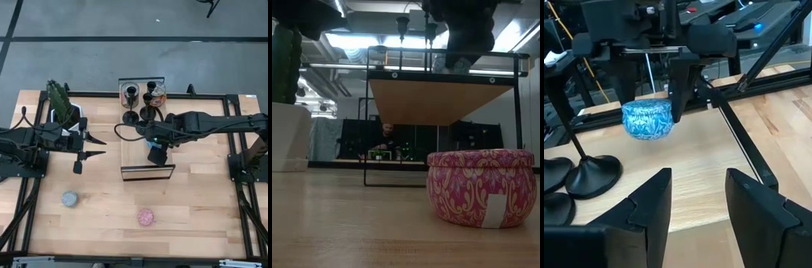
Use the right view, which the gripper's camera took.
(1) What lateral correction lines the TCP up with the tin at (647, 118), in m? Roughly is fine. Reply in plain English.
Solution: In the left-right direction, the tin at (647, 118) is displaced from the claw by 0.04 m to the left.
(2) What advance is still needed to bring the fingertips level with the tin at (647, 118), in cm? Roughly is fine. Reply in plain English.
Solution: Projected onto the approach axis, the distance from the fingertips to the tin at (647, 118) comes to 17 cm.
